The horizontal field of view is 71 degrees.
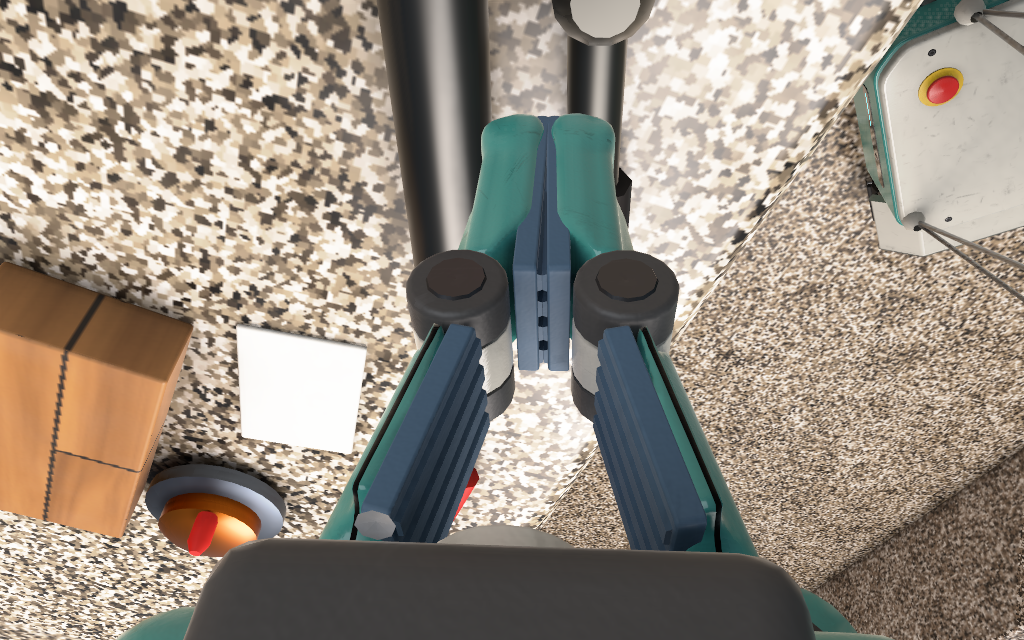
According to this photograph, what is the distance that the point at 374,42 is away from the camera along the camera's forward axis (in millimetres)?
233

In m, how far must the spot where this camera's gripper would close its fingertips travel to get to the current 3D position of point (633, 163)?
0.138

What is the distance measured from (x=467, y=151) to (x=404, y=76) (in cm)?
3.0

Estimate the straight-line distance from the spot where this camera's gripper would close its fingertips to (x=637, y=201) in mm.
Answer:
148

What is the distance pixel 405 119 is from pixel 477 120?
0.87 inches

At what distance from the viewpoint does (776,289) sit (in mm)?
1350

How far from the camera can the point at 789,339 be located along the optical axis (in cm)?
144.5

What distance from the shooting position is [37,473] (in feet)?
1.176

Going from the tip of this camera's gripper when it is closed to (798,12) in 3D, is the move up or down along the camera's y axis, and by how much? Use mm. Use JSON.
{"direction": "up", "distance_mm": 75}

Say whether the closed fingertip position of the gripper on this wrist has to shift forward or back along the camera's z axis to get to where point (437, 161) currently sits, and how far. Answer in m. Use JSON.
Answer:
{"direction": "forward", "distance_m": 0.090}

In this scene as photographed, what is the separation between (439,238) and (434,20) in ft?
0.248

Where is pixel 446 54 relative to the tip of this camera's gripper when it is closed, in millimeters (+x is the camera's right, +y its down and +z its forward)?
(-25, -54, 66)

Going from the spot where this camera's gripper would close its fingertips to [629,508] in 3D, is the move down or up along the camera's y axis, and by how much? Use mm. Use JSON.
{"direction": "down", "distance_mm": 46}

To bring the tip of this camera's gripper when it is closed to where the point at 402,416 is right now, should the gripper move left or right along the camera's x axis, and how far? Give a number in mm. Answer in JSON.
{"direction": "left", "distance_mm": 20}

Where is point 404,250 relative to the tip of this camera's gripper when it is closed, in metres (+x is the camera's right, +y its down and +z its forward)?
(-0.051, -0.008, 0.161)

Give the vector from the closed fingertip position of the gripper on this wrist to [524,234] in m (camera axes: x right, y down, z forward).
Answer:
(-0.005, 0.008, -0.024)

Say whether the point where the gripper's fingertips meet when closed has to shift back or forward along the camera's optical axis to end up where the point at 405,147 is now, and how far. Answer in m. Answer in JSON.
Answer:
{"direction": "forward", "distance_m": 0.092}

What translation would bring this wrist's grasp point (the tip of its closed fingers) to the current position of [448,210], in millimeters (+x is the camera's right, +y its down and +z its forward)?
(-28, -16, 104)

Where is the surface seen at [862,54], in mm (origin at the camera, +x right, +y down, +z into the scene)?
(114, -86, 233)

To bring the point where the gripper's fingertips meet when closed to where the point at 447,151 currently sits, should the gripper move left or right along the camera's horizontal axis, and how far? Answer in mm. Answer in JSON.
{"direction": "left", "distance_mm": 27}
